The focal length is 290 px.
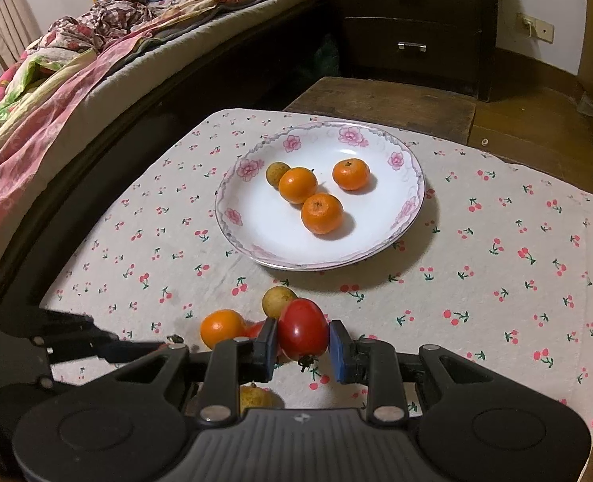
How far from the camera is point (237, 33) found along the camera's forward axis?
1.734 feet

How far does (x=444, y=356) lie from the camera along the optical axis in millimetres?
81

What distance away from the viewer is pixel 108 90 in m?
0.340

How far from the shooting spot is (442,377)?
6.6 cm

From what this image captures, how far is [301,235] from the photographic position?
25.8cm

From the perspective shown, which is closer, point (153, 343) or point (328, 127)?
point (153, 343)

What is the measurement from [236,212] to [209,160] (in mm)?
143

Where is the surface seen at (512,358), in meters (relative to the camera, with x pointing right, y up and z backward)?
(0.155, -0.082, -0.157)

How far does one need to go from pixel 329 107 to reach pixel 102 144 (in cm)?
35.5

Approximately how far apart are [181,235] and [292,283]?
14.1cm

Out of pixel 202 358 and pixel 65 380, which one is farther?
pixel 65 380

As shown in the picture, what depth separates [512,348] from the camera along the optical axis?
0.161 meters

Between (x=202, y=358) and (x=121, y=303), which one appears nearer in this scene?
(x=202, y=358)

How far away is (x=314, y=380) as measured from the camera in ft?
0.620

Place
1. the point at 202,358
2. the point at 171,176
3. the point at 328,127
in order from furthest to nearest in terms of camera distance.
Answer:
the point at 171,176
the point at 328,127
the point at 202,358

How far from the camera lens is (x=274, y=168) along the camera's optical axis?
0.285 meters

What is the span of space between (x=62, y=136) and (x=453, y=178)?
0.492 m

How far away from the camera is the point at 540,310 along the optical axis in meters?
0.169

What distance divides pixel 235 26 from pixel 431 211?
0.573 meters

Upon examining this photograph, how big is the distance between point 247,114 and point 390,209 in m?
0.295

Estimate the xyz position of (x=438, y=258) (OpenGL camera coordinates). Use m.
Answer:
(0.115, -0.013, -0.221)

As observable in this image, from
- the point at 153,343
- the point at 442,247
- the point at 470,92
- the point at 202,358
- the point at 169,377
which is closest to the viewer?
the point at 169,377

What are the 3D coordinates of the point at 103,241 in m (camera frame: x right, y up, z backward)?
(-0.253, 0.003, -0.328)
